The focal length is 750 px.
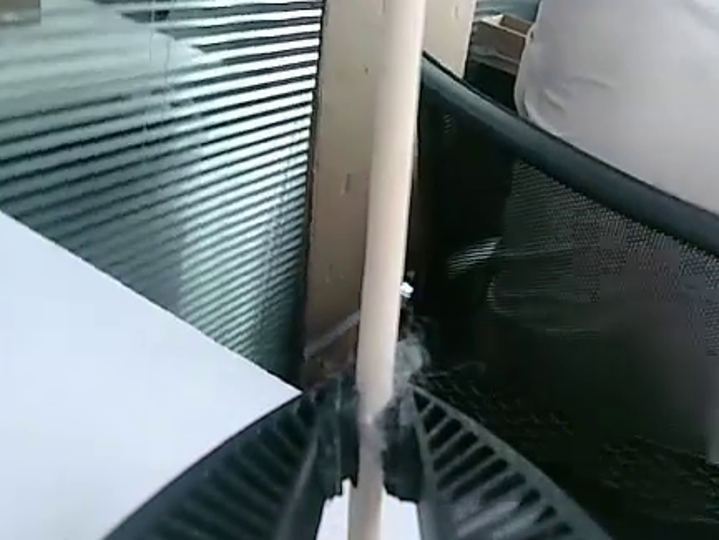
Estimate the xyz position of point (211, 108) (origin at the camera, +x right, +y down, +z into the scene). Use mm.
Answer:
(-210, -230, 1085)

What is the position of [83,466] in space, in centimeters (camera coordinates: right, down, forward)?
(-15.6, 11.1, 43.4)

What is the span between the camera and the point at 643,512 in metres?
0.70

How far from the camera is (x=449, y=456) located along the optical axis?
11.1 cm

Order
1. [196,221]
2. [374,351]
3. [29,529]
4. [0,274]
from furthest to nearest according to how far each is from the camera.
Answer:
[196,221] > [0,274] > [29,529] > [374,351]

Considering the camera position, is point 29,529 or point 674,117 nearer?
point 29,529

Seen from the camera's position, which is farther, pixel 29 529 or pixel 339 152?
pixel 339 152

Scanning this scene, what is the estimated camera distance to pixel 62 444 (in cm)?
44.5

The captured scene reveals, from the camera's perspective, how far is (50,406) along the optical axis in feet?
1.53

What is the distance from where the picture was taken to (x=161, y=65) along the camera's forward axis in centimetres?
99.6

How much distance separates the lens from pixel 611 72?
26.94 inches

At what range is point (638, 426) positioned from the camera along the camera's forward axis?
0.67 meters

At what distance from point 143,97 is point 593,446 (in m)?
0.70

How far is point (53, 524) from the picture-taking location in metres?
0.40

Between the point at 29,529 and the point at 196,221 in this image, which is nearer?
the point at 29,529

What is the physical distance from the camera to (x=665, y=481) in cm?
67.8

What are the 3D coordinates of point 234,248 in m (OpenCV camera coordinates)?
(-0.202, -0.035, 1.232)

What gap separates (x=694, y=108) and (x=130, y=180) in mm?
706

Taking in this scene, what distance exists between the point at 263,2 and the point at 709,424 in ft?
2.66

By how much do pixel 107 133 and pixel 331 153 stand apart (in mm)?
377

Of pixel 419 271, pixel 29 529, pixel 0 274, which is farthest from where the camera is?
pixel 419 271

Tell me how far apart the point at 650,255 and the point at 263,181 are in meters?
0.77

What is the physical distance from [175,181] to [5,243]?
0.49 m
